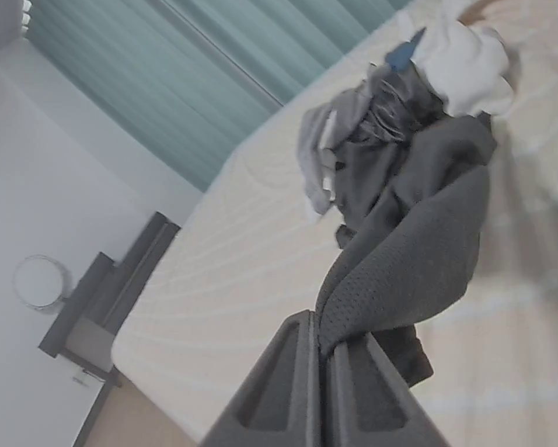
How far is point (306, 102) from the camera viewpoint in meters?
1.216

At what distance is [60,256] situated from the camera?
2648mm

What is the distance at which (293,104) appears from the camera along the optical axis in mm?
1446

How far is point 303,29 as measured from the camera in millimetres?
1505

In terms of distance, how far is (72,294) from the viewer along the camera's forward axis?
7.907 ft

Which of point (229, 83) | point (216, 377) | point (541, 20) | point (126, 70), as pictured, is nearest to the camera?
point (541, 20)

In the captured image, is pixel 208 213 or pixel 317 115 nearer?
pixel 317 115

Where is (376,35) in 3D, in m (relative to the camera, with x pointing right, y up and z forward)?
(0.387, 0.740, 1.014)

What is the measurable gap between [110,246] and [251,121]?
1961mm

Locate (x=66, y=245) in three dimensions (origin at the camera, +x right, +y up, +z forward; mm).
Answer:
(-2066, -294, 2701)

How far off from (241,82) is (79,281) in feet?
7.913

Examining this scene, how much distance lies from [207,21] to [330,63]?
0.859 m

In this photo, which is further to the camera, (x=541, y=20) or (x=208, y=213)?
(x=208, y=213)

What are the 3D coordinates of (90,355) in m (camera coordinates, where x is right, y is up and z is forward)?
(-1.739, -1.277, 2.571)

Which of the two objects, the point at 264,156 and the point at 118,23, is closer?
the point at 264,156

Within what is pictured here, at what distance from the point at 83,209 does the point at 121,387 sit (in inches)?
67.86

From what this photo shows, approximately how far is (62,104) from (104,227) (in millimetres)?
1299

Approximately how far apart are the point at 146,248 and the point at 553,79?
3125mm

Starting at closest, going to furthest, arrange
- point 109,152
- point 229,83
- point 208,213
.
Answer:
point 208,213
point 229,83
point 109,152

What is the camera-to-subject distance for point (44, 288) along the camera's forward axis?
2.511m

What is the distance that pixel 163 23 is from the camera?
1759 millimetres

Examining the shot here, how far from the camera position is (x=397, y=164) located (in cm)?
37.9

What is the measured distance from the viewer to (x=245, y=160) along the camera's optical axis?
1.488m
